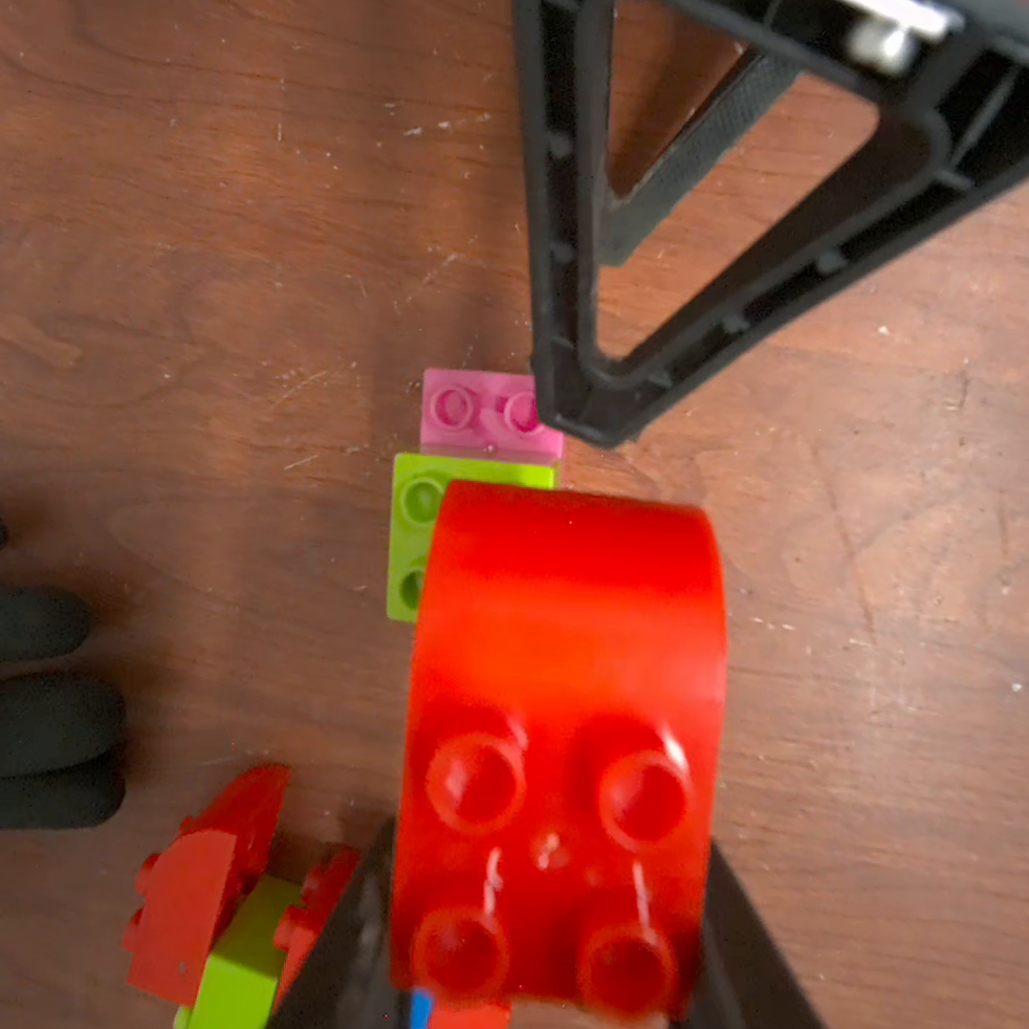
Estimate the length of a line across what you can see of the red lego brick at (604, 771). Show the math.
Real size ≈ 3.1 cm
Endpoints: (405, 752), (715, 783)
Size in pixels = √((715 − 405)² + (783 − 752)²) = 312 px
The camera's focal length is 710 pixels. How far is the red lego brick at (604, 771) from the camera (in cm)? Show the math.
Depth = focal length × real size ÷ size in pixels = 710 × 3.1 ÷ 312 = 7.1 cm
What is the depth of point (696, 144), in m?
0.16
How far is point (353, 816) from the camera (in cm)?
21.0
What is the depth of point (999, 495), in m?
0.19
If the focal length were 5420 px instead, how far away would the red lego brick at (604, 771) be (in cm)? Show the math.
Depth = focal length × real size ÷ size in pixels = 5420 × 3.1 ÷ 312 = 53.9 cm
